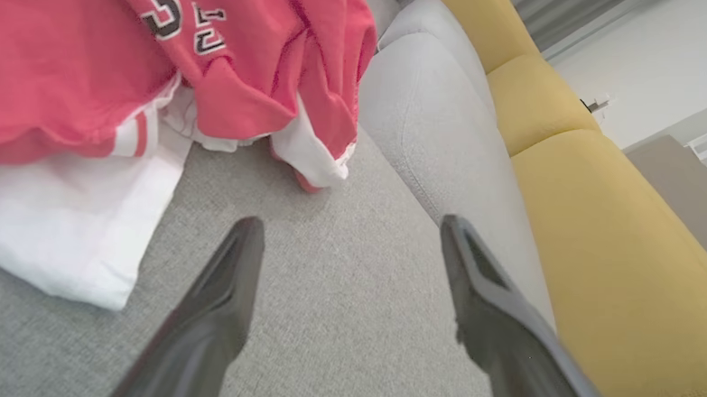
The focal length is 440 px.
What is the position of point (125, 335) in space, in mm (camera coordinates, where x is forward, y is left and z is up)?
(156, 81, -49)

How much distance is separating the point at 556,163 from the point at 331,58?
57.49 inches

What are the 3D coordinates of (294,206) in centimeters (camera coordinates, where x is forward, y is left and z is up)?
(26.6, 3.5, -0.5)

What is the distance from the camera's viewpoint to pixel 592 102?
92.38 inches

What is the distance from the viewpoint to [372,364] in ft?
0.83

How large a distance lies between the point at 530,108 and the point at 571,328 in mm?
1275

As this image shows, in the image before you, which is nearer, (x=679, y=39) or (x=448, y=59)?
(x=448, y=59)

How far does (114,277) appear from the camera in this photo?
15.3 cm

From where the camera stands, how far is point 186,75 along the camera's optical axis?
0.599 feet

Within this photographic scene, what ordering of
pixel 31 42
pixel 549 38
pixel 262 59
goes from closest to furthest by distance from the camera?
pixel 31 42
pixel 262 59
pixel 549 38

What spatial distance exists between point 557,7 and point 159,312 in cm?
393.3

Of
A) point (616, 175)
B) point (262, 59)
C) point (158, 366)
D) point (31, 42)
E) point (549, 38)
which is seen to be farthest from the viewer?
point (549, 38)

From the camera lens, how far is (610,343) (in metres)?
0.85

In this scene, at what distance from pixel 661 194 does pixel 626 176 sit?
0.41 metres

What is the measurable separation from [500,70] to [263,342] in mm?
2755

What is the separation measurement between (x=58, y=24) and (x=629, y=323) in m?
1.01

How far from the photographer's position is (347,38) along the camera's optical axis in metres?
0.23

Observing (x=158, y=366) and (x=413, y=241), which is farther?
(x=413, y=241)

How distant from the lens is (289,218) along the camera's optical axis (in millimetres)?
256

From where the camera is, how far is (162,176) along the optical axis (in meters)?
0.18

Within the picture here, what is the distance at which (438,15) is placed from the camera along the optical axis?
77.88 inches

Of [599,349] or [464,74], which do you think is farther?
[464,74]

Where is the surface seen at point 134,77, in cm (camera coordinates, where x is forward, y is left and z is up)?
(18.1, 9.1, 5.0)
